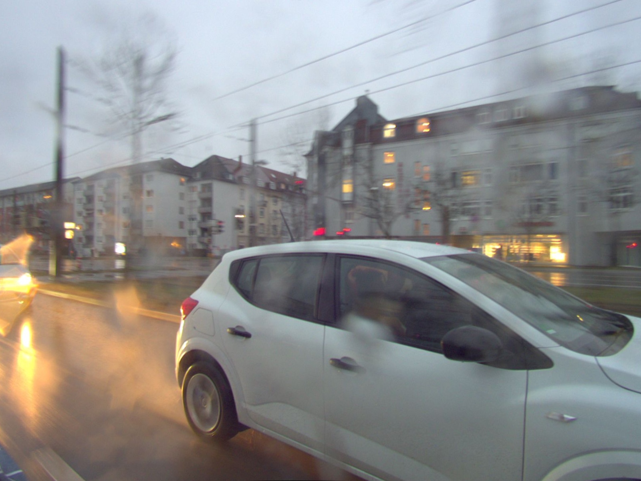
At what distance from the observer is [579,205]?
126 ft

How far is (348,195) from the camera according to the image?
1896 inches

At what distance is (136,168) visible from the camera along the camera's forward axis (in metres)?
11.3

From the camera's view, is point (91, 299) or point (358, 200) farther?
point (358, 200)

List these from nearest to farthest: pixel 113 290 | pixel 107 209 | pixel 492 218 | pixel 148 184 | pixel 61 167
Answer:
pixel 113 290 < pixel 61 167 < pixel 492 218 < pixel 148 184 < pixel 107 209

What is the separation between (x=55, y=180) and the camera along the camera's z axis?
1391cm

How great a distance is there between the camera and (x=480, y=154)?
42595mm

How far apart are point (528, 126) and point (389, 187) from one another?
4333 centimetres

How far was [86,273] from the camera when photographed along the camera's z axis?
2345 centimetres

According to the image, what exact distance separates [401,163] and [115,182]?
55984 millimetres

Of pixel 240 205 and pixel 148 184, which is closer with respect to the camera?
pixel 148 184

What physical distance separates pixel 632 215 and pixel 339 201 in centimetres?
2777

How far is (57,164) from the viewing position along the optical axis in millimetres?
14021

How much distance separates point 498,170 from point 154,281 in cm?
3638

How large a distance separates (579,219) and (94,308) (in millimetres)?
41269

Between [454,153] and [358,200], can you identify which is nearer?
[454,153]

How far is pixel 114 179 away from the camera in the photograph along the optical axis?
7423 centimetres

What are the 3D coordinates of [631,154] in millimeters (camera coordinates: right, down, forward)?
(24576, -6608, 33019)

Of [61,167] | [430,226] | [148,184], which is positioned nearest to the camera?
[61,167]

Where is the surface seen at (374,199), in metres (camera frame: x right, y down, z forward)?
(5.70, -4.31, 42.99)

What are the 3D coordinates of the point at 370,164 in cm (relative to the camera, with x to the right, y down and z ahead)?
(602, -895, 4850)

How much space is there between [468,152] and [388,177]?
8.89m

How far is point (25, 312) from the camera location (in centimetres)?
951
